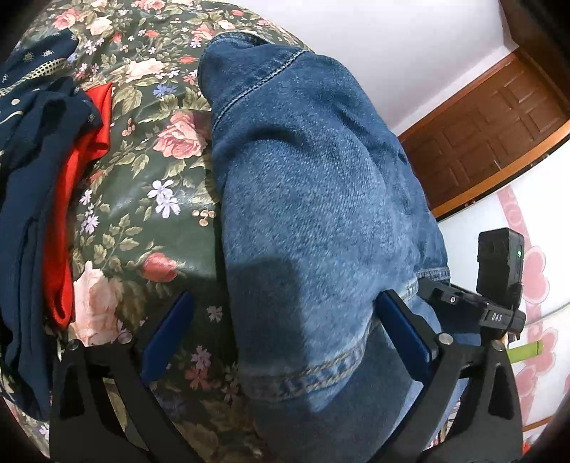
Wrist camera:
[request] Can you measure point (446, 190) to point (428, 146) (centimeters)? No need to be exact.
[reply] 43 cm.
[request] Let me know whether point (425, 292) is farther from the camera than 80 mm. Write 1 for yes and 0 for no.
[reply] 1
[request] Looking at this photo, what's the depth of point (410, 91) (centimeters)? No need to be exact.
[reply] 130 cm.
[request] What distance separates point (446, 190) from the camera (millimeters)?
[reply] 1389 mm.
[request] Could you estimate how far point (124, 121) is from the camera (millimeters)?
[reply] 136 mm.
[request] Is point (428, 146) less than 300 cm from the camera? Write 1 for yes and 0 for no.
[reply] 1
